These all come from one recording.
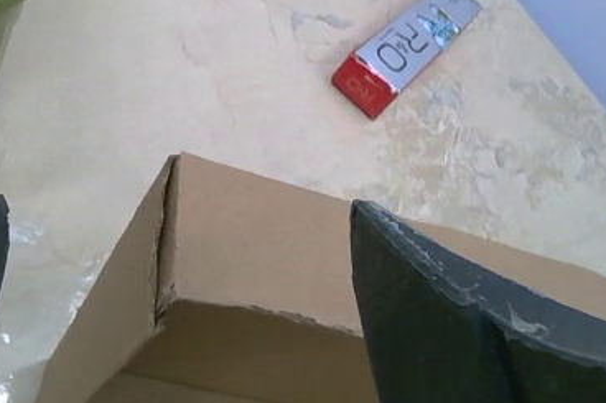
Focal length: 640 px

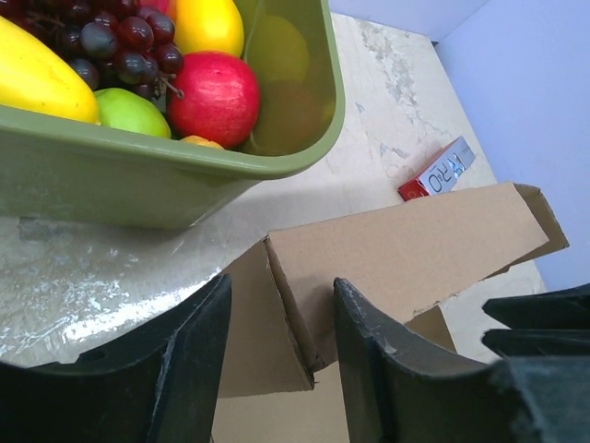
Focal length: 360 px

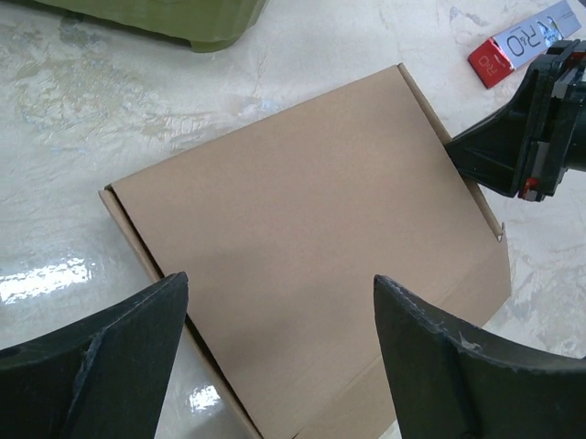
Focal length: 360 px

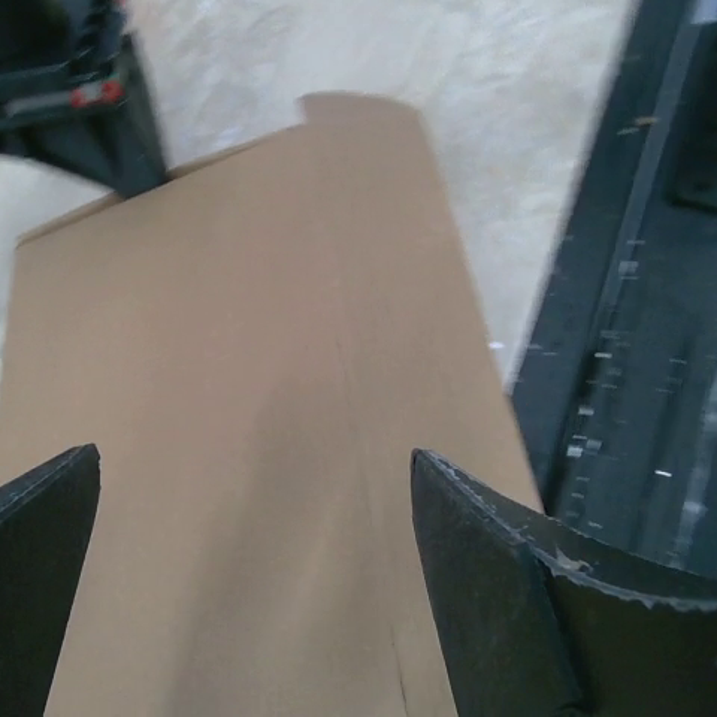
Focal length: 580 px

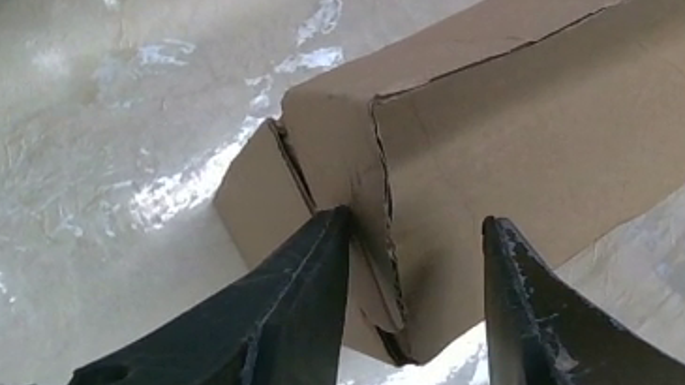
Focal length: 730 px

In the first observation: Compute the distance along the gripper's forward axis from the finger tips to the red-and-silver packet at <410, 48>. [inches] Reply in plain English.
Around 12.1 inches to go.
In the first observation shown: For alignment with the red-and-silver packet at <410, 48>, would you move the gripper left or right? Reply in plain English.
Right, no doubt.
